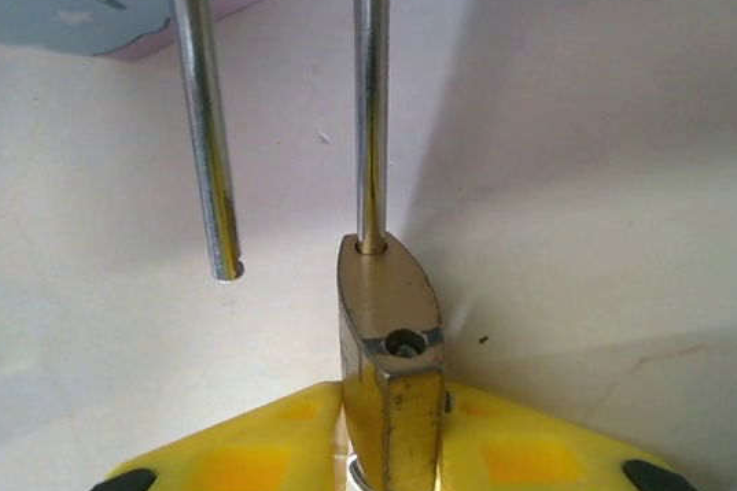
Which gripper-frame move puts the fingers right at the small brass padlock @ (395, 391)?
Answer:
1 mm to the right; 23 mm up; 19 mm back
